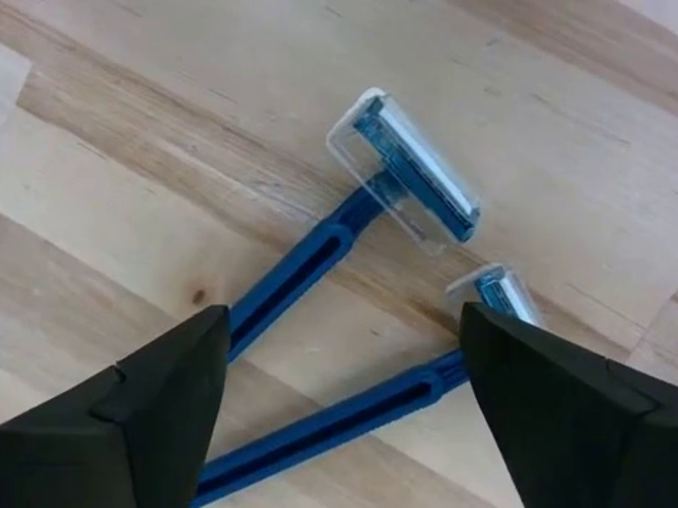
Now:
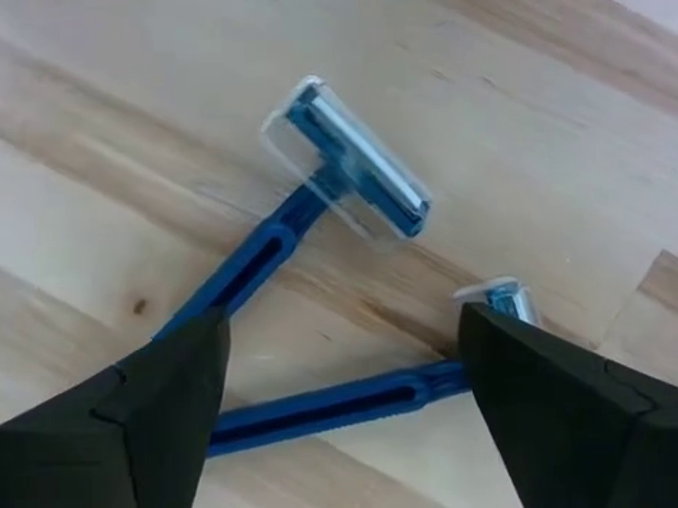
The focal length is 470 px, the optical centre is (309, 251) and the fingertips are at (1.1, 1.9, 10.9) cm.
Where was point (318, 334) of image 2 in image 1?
[367, 330]
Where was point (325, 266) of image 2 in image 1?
[376, 265]
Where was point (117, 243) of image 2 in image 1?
[180, 237]
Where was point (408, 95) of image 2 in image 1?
[463, 108]
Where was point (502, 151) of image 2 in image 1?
[549, 163]
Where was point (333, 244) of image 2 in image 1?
[386, 245]
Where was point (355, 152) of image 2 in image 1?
[415, 161]
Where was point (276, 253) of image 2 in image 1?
[333, 252]
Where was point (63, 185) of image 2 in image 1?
[132, 181]
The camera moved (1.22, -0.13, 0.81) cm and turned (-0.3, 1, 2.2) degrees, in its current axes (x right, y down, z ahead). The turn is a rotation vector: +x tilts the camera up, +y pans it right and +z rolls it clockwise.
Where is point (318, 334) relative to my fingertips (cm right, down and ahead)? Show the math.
Same point in image 1: (367, 330)
Lens distortion: small
Corrected for the turn = (367, 330) rotated by (0.3, -1, -2.2) degrees = (362, 325)
Parallax in x = 362 - 318 = 44 px
Pixels from centre = 362 - 309 = 53 px
Depth = (focal length * move right - pixels from centre * move ahead) / parallax = (470 * 1.22 - 53 * 0.81) / 44 = (573.4 - 42.93) / 44 = 530.47 / 44 = 12.1 cm
Right of the camera = (x - centre x) * depth / focal length = (318 - 309) * 12.1 / 470 = 0.2 cm
Down from the camera = (y - centre y) * depth / focal length = (334 - 251) * 12.1 / 470 = 2.1 cm
From the fingertips = (right, down, depth) - fingertips = (0.2, 2.1, 12.1) - (1.1, 1.9, 10.9) = (-0.9, 0.2, 1.2) cm
Is that point where the fingertips would close? maybe
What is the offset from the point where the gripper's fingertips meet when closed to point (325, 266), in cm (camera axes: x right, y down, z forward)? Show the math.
Same point in image 1: (376, 265)
Lens distortion: small
Corrected for the turn = (376, 265) rotated by (0.3, -1, -2.2) degrees = (368, 260)
Parallax in x = 368 - 325 = 43 px
Pixels from centre = 368 - 309 = 59 px
Depth = (focal length * move right - pixels from centre * move ahead) / parallax = (470 * 1.22 - 59 * 0.81) / 43 = (573.4 - 47.79) / 43 = 525.61 / 43 = 12.2 cm
Right of the camera = (x - centre x) * depth / focal length = (325 - 309) * 12.2 / 470 = 0.4 cm
Down from the camera = (y - centre y) * depth / focal length = (266 - 251) * 12.2 / 470 = 0.4 cm
From the fingertips = (right, down, depth) - fingertips = (0.4, 0.4, 12.2) - (1.1, 1.9, 10.9) = (-0.7, -1.5, 1.3) cm
Is that point where the fingertips would close? no
